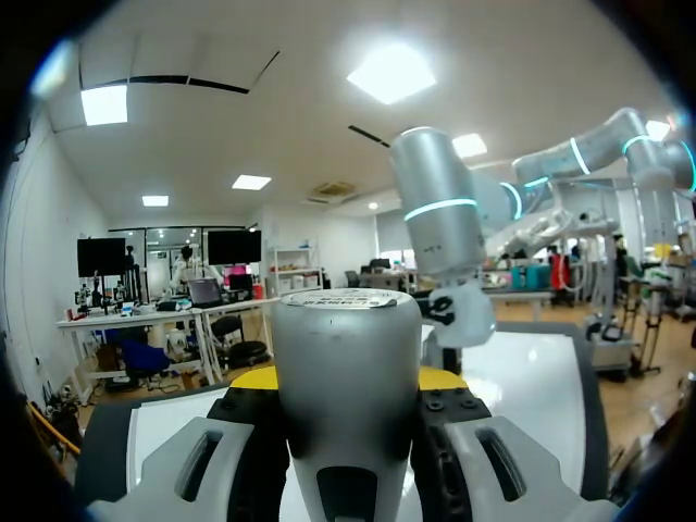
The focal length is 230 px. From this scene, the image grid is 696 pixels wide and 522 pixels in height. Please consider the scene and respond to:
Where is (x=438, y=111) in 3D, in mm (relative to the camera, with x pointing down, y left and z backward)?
(-1788, -961, -2030)

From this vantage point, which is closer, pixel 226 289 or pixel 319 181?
pixel 226 289

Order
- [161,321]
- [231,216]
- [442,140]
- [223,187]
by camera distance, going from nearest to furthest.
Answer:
[442,140], [161,321], [223,187], [231,216]

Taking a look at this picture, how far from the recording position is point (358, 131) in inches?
96.69

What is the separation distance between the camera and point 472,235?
0.24 m

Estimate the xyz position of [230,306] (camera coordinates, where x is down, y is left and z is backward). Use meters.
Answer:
(0.325, 1.091, -1.810)

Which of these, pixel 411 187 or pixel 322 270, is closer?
pixel 411 187

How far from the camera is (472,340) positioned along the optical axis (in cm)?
23.3

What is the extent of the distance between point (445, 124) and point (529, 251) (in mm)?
1916

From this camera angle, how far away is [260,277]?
15.786ft

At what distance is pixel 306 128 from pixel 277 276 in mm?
3178

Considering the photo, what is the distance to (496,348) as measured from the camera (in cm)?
49.2

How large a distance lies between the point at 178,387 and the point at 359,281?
16.314ft

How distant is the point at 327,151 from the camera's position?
296.5 centimetres

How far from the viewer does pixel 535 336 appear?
49.6 centimetres

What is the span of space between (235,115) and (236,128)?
258 mm

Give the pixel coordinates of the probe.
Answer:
(346, 371)

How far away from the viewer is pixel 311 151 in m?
2.92
